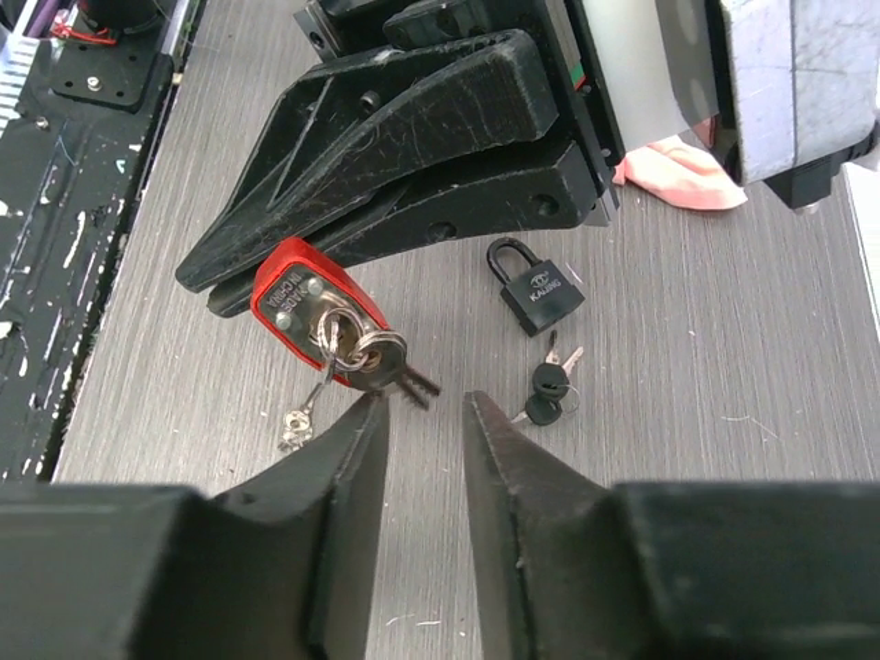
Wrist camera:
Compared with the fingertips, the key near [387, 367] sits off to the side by 8 mm left.
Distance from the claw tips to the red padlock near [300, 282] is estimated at 50 mm.
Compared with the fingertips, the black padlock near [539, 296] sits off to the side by 91 mm right.
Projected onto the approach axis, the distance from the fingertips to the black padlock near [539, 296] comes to 231 mm.
